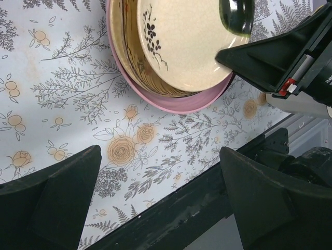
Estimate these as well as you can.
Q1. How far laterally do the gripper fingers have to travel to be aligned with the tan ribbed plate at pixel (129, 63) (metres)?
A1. 0.031 metres to the left.

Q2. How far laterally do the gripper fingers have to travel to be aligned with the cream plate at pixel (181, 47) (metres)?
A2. 0.023 metres to the right.

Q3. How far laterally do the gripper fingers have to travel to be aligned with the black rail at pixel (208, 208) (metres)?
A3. 0.089 metres to the right.

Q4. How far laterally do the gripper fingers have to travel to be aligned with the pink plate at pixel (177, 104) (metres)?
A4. 0.021 metres to the right.

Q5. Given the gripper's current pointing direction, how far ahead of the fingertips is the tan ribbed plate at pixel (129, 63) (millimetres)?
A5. ~95 millimetres.

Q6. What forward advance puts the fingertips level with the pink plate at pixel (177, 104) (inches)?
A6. ~4.5 inches.

